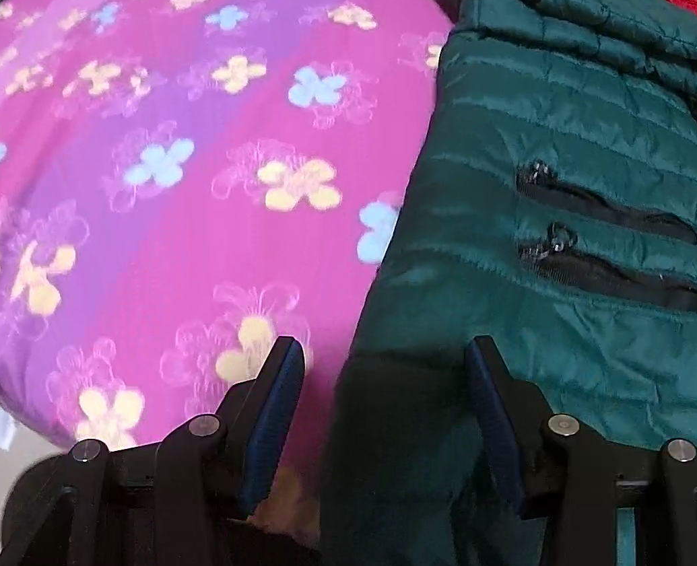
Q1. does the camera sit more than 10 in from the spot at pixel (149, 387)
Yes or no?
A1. no

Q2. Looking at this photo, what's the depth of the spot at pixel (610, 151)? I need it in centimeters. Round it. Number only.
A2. 19

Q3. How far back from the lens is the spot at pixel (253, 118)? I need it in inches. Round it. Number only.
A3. 9

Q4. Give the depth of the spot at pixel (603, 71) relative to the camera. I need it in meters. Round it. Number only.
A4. 0.23

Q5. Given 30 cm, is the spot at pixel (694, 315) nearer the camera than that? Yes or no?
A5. yes

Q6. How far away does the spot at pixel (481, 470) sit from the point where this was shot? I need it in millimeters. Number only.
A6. 114

